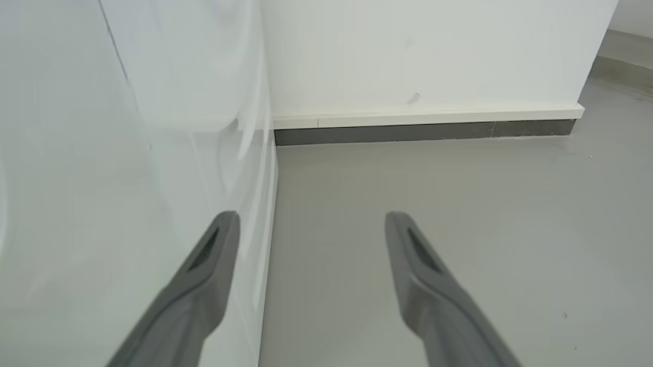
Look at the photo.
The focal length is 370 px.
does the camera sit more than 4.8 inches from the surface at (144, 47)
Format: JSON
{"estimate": true}

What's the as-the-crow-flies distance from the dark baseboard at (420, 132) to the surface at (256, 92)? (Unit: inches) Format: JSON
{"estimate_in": 18.4}

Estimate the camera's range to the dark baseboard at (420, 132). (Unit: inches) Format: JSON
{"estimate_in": 34.6}

